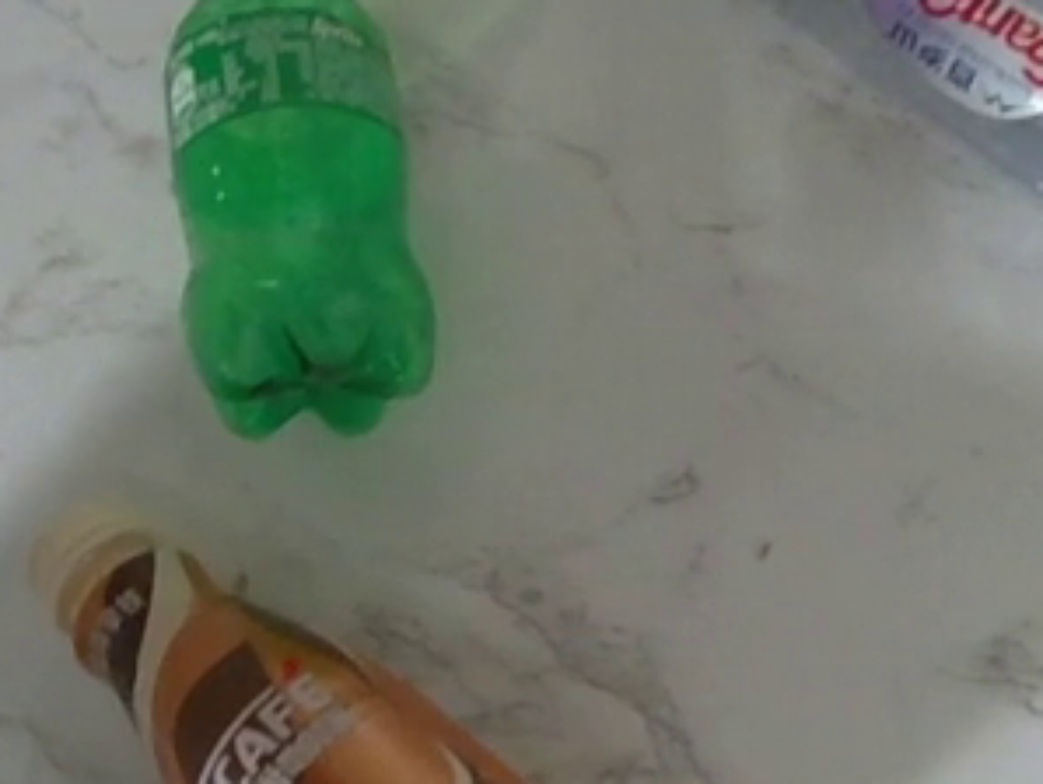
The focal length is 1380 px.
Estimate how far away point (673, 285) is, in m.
0.361
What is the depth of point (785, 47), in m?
0.375
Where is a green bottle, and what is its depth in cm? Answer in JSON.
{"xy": [309, 316], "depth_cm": 32.7}
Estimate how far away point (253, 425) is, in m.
0.345
